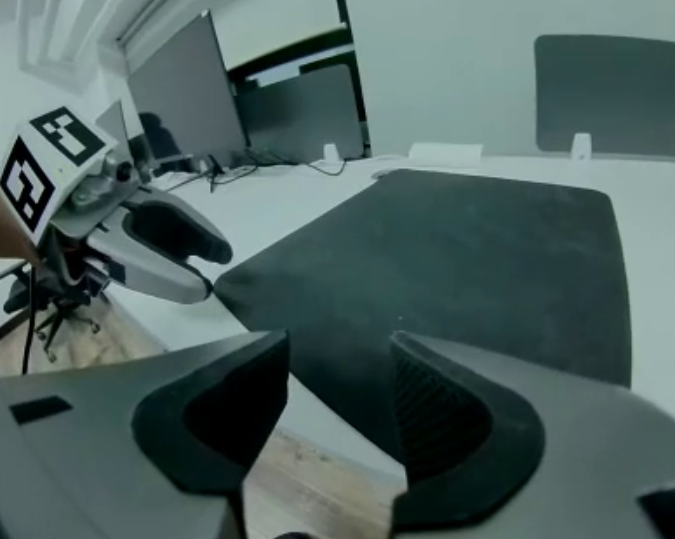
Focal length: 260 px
does the mat @ [475, 249] exceed 660 millimeters in distance from the camera
Yes or no? no
I'm wondering how far the mat @ [475, 249] is from the spot at [113, 270]. Give it in mm. Roughly is fine. Looks like 336 millimeters.
Depth-wise, the spot at [360, 416] or the spot at [298, 226]: which comes first? The spot at [360, 416] is the nearer one.
What depth does the camera see the spot at [113, 270] at? Give it in mm. Roughly is fine. Its depth is about 159 millimeters.
